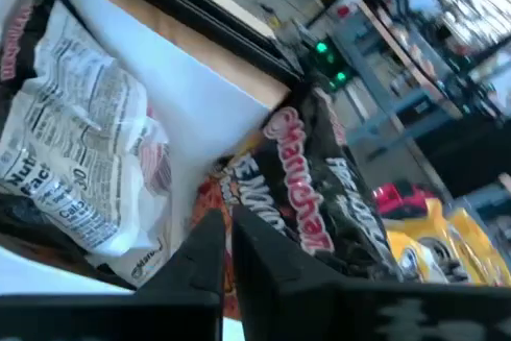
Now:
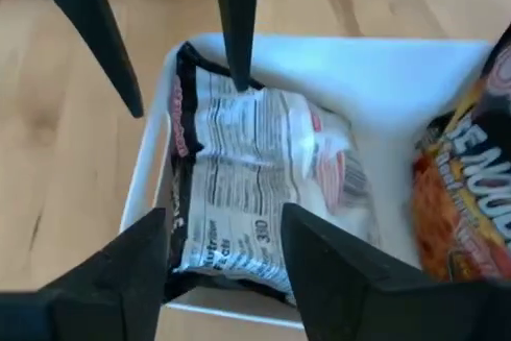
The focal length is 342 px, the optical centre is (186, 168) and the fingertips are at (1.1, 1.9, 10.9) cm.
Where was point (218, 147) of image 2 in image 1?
[54, 84]
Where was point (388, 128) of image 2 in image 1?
[188, 156]
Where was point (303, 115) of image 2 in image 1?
[141, 99]
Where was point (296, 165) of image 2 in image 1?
[122, 138]
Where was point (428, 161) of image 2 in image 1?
[211, 185]
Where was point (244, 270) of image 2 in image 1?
[53, 208]
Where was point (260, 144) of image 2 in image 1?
[94, 106]
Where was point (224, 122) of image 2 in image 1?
[68, 66]
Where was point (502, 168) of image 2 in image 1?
[263, 190]
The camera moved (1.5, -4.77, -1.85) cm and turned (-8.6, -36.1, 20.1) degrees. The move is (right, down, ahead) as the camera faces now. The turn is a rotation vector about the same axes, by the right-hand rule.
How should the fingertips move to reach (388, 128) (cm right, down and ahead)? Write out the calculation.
Match in image 1: (188, 156)
Lens distortion: small
Corrected for the turn = (188, 156) rotated by (8.6, 36.1, -20.1) degrees = (419, 49)
Disparity in y = 49 - 128 = -79 px
Pixels from centre = 49 - 168 = -119 px
Depth = (focal length * move down - pixels from centre * move ahead) / disparity = (342 * (-4.77) - (-119) * (-1.85)) / (-79) = (-1631.34 - 220.15) / (-79) = -1851.49 / (-79) = 23.4 cm
Right of the camera ~ 14.0 cm
Down from the camera ~ -2.8 cm
From the fingertips = (right, down, depth) - fingertips = (14.0, -2.8, 23.4) - (1.1, 1.9, 10.9) = (12.9, -4.7, 12.5) cm
If I closed now, would that point be between the fingertips? no
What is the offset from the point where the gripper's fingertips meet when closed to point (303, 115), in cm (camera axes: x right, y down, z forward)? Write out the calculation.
Match in image 1: (141, 99)
Lens distortion: small
Corrected for the turn = (141, 99) rotated by (8.6, 36.1, -20.1) degrees = (334, 13)
Disparity in y = 13 - 115 = -102 px
Pixels from centre = 13 - 168 = -155 px
Depth = (focal length * move down - pixels from centre * move ahead) / disparity = (342 * (-4.77) - (-155) * (-1.85)) / (-102) = (-1631.34 - 286.75) / (-102) = -1918.09 / (-102) = 18.8 cm
Right of the camera = (x - centre x) * depth / focal length = (303 - 186) * 18.8 / 342 = 6.4 cm
Down from the camera = (y - centre y) * depth / focal length = (115 - 168) * 18.8 / 342 = -2.9 cm
From the fingertips = (right, down, depth) - fingertips = (6.4, -2.9, 18.8) - (1.1, 1.9, 10.9) = (5.3, -4.8, 7.9) cm
If I closed now, would that point be between the fingertips? no
